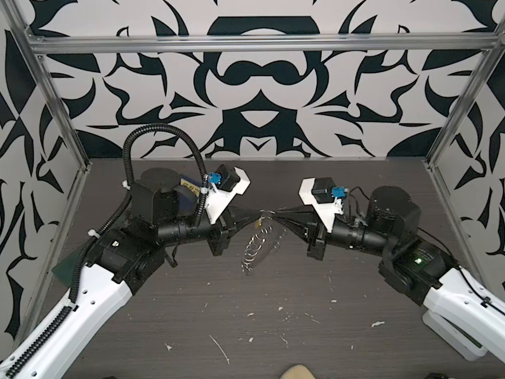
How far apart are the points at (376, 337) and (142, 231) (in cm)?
64.1
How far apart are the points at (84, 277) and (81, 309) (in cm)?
4.4
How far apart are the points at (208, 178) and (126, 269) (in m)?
0.168
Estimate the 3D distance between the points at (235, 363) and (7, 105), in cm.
81.3
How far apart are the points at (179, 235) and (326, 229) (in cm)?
23.1
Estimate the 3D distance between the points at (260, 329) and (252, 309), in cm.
5.1
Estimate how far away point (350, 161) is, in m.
1.224
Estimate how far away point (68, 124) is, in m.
1.130
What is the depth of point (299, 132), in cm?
119.3
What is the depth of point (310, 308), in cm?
91.0
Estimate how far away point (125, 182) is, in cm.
51.1
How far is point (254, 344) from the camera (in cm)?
85.9
